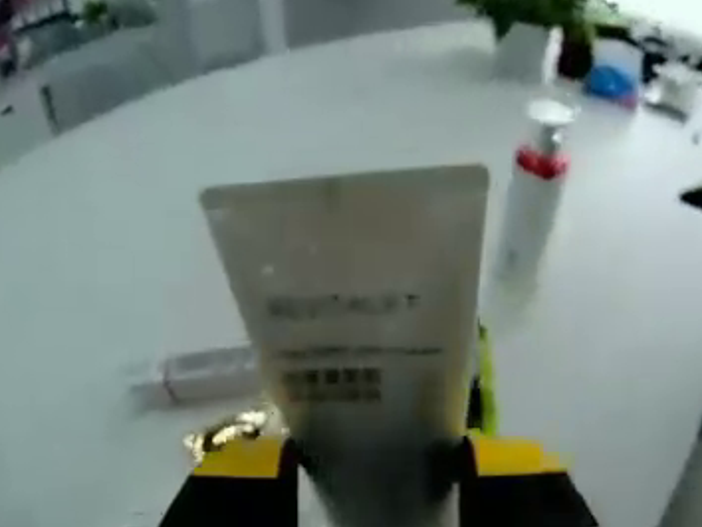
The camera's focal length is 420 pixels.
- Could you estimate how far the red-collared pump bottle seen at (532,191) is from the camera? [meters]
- 0.297 m
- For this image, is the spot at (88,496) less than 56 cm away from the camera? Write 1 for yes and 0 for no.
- 1
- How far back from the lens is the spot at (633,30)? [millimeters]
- 1107 mm
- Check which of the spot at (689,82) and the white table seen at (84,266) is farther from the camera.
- the spot at (689,82)
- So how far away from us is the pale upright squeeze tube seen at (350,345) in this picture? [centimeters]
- 9.2 cm
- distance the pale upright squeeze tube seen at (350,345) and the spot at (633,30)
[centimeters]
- 168.7 cm
